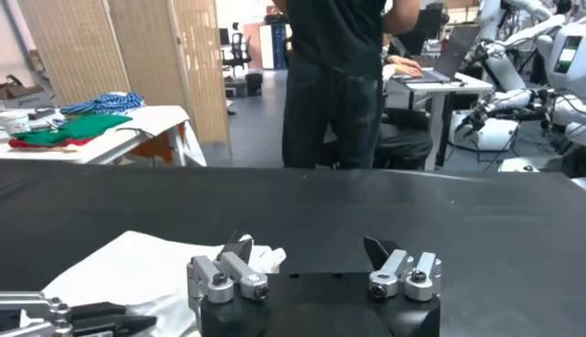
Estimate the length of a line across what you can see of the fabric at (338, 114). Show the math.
Actual size: about 36.2 cm
Edges: (285, 109), (380, 118)
Apparent size = sqrt((380 - 285)^2 + (118 - 109)^2) = 95 px
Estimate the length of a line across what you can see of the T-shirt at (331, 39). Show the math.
Actual size: about 29.9 cm
Edges: (293, 39), (381, 39)
Apparent size = 381 - 293 = 88 px
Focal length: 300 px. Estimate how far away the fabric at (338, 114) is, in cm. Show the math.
Depth = focal length * actual size / apparent size = 300 * 36.2 / 95 = 114.3 cm
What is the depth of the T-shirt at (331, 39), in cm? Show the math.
Depth = focal length * actual size / apparent size = 300 * 29.9 / 88 = 101.9 cm
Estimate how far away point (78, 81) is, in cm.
220.3
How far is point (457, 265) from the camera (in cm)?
40.5
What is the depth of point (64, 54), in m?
2.111
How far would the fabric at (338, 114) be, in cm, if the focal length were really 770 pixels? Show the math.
Depth = focal length * actual size / apparent size = 770 * 36.2 / 95 = 293.4 cm
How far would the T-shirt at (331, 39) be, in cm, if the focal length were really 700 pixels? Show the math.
Depth = focal length * actual size / apparent size = 700 * 29.9 / 88 = 237.8 cm
